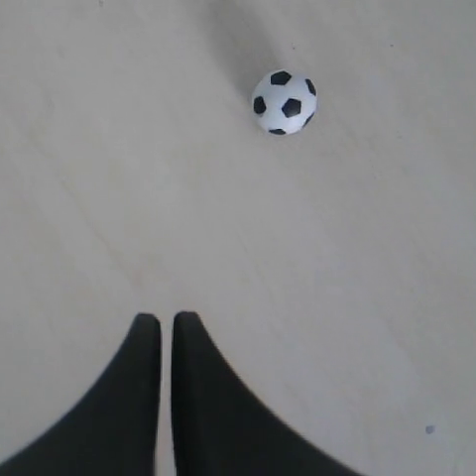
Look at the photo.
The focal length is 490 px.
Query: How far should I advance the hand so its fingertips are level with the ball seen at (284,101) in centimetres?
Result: Approximately 16.2cm
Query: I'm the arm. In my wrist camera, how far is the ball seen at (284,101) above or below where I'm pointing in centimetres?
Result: Up by 3.9cm
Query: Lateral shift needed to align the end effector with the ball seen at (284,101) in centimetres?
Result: Right by 6.3cm
